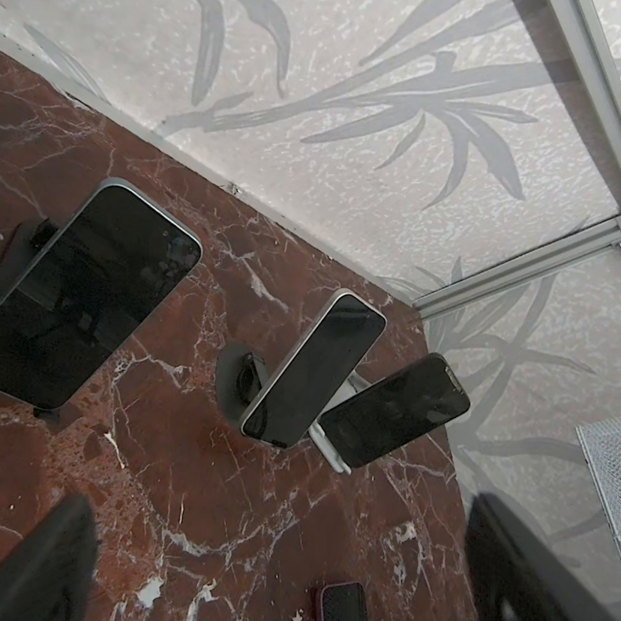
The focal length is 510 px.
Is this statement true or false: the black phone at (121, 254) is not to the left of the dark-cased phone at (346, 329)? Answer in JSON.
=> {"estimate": "false"}
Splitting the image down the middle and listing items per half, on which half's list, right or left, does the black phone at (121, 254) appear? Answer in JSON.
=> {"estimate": "left"}
